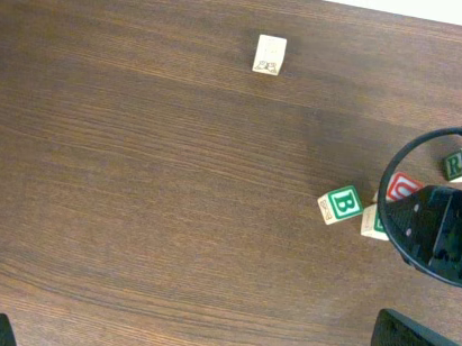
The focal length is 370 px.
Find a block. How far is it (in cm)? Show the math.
Position in the image: (338, 203)
Opposite edges: (335, 190), (344, 219)
Size in the image = √((344 − 335)² + (219 − 190)²) = 30 px
Physical size ≈ 3.0 cm
Depth = focal length × physical size / size in the image = 370 × 3.0 / 30 = 37.0 cm
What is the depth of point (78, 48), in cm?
44.5
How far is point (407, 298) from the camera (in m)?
0.38
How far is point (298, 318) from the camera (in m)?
0.37
